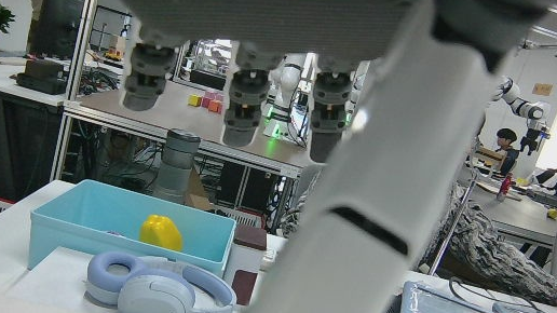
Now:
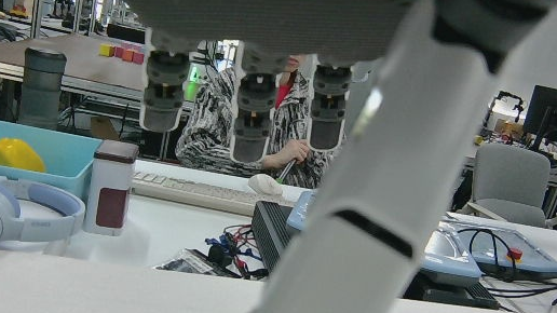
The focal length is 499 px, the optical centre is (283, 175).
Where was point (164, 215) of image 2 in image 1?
hidden
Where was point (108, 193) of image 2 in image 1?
[242, 275]
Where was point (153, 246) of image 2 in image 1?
out of view
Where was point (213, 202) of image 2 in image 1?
hidden
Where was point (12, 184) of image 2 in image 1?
[171, 264]
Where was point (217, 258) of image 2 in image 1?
out of view
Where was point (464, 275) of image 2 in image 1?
out of view
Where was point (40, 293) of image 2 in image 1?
out of view
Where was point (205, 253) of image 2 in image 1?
out of view
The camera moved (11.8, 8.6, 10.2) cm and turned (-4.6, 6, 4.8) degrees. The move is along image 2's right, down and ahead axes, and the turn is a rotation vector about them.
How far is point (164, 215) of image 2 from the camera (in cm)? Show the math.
In image 1: hidden, so can't triangulate
Depth by eye ≈ 92.6 cm
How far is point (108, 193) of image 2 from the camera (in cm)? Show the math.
In image 1: (242, 275)
Lens distortion: small
With the camera's turn undone = (242, 275) rotated by (4.6, -6, -4.8) degrees = (197, 240)
Disparity in x = 197 − 108 = 89 px
Pixels from centre = 197 − 283 = -86 px
Depth = (focal length × move right − pixels from centre × move ahead) / disparity = (499 × 11.8 − (-86) × 10.2) / 89 = (5888.2 − (-877.2)) / 89 = 6765.4 / 89 = 76.0 cm
